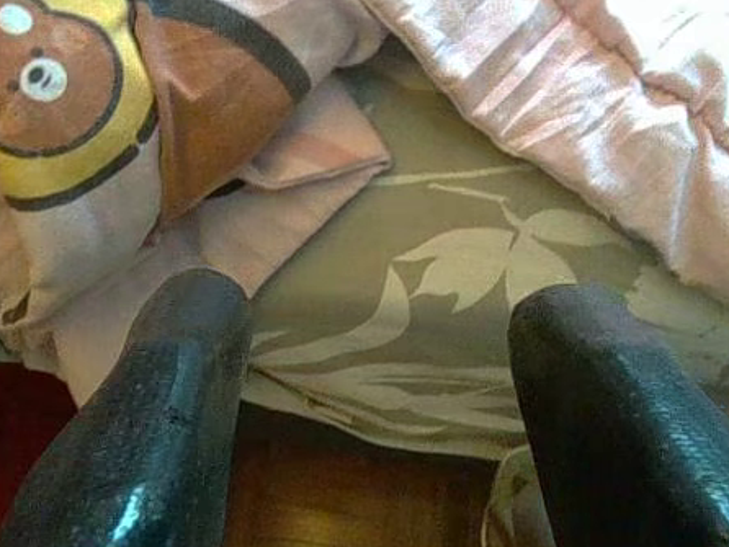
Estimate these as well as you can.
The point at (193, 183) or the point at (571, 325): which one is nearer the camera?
the point at (571, 325)
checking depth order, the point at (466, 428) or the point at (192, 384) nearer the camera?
the point at (192, 384)
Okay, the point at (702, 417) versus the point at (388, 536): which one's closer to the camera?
the point at (702, 417)
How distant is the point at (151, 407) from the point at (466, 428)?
~33.4 cm
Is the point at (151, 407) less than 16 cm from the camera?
yes
